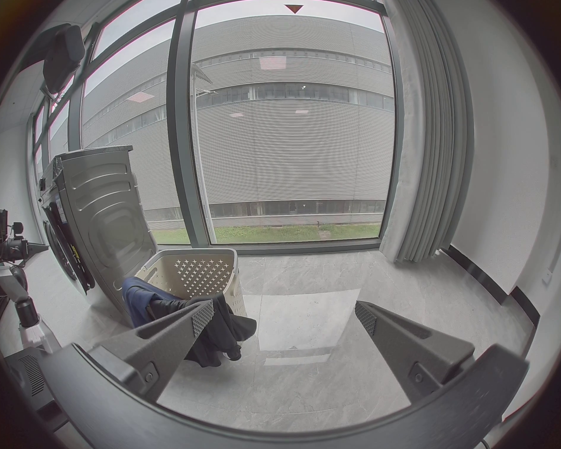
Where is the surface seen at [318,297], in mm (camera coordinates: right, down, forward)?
(198, 386, 755)

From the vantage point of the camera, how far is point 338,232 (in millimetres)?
1169

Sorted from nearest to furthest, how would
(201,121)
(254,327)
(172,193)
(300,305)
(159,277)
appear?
(254,327), (159,277), (300,305), (201,121), (172,193)

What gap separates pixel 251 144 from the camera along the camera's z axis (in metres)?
0.901

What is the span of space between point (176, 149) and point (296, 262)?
1044mm

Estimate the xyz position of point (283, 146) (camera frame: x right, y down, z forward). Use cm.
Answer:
(2.1, -49.1, 91.2)

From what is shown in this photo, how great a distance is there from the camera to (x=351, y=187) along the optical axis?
102.5cm

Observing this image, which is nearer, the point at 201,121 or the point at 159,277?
the point at 159,277

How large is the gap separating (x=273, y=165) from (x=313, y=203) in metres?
0.378

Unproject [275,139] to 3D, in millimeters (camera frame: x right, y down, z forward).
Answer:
(-29, -533, 892)

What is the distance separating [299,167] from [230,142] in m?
0.476

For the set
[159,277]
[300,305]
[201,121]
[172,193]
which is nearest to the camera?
[159,277]

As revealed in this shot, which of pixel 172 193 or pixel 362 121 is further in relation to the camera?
pixel 172 193

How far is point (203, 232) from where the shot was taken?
42.76 inches

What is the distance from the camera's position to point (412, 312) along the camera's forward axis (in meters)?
0.570

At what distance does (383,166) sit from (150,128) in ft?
5.575

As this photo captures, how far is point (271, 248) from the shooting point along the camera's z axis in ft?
3.709

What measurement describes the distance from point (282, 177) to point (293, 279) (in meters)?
0.652

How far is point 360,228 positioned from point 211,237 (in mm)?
1200

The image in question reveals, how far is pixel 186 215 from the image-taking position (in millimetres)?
911

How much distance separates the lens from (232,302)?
441 millimetres

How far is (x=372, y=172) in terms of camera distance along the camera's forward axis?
38.66 inches
